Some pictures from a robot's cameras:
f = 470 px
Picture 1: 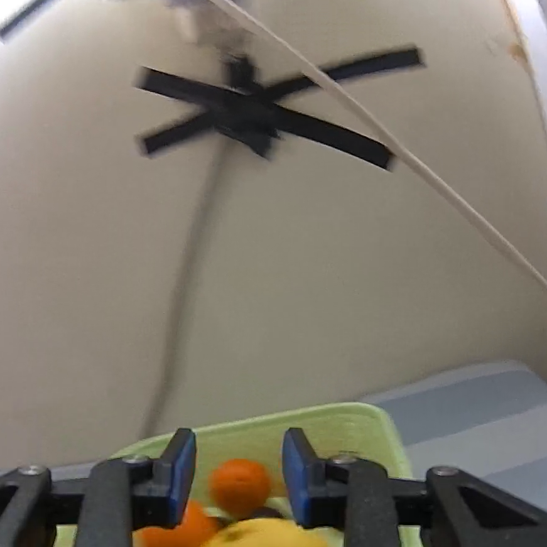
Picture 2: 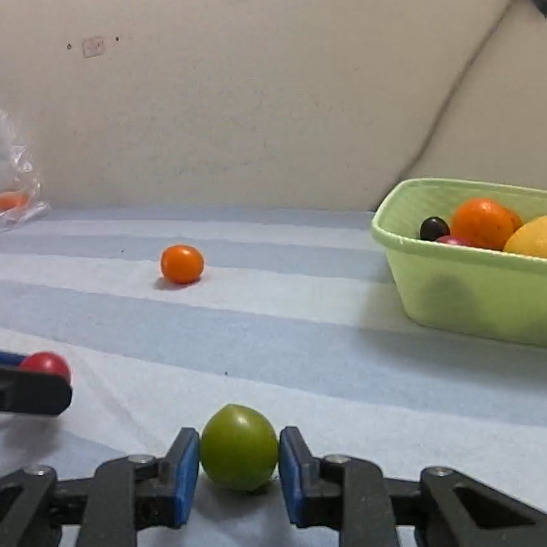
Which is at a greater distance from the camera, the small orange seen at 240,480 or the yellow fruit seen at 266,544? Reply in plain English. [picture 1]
The more distant is the small orange.
